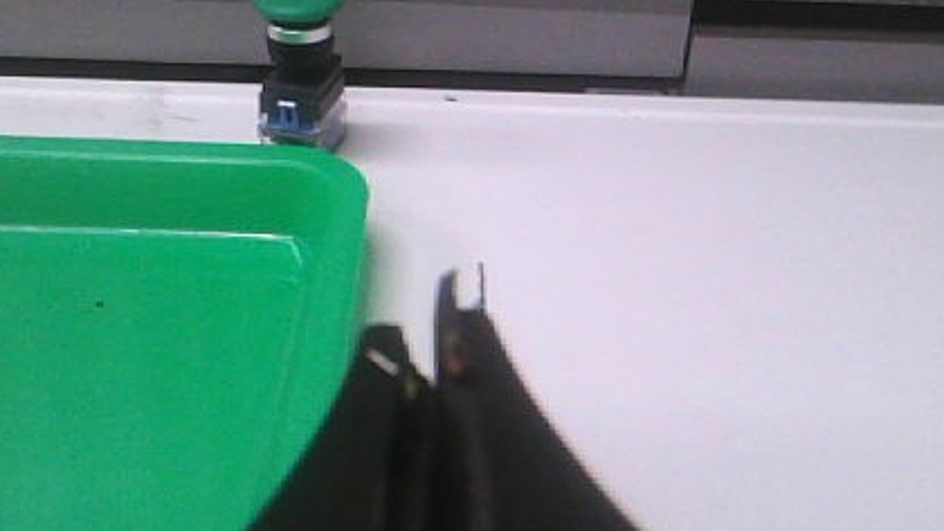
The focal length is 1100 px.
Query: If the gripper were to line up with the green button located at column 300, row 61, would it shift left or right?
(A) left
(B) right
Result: (A) left
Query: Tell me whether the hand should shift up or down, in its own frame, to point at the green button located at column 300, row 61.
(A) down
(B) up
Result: (A) down
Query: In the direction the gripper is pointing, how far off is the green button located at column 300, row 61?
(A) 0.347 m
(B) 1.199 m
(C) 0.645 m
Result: (A) 0.347 m
